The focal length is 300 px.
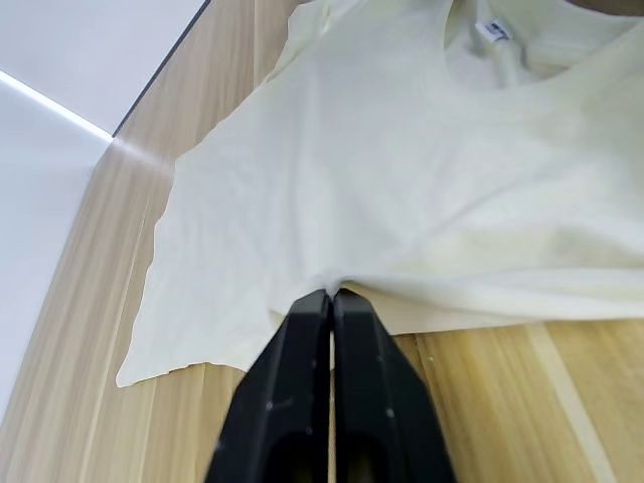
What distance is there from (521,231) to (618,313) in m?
0.039

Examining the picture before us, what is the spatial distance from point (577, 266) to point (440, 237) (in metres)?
0.047

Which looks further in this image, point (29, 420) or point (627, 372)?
point (29, 420)

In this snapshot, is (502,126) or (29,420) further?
(29,420)

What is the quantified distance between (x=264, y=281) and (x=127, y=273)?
284 millimetres

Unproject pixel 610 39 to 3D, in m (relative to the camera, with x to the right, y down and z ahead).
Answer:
(0.124, -0.098, 0.129)

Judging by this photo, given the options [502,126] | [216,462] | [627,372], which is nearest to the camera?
[216,462]

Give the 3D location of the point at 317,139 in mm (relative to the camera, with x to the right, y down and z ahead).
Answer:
(-7, -97, 240)

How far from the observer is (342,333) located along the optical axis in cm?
7.3

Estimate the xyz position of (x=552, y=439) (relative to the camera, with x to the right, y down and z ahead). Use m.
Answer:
(0.078, 0.061, 0.104)

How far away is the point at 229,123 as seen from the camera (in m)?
0.358

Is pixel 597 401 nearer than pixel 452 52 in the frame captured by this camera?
Yes

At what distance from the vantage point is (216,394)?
0.214 metres

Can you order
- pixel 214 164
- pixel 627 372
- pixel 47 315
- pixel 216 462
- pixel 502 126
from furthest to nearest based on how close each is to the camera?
1. pixel 47 315
2. pixel 214 164
3. pixel 502 126
4. pixel 627 372
5. pixel 216 462

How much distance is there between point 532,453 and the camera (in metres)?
0.106

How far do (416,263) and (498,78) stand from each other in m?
0.110

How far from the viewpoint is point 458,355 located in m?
0.126

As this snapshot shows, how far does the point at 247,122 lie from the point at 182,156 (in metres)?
0.146

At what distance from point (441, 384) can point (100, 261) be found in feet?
1.843

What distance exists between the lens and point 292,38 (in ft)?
1.062

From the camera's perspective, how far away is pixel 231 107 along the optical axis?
38.0 centimetres

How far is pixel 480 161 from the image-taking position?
151mm

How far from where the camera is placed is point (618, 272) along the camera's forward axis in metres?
0.098
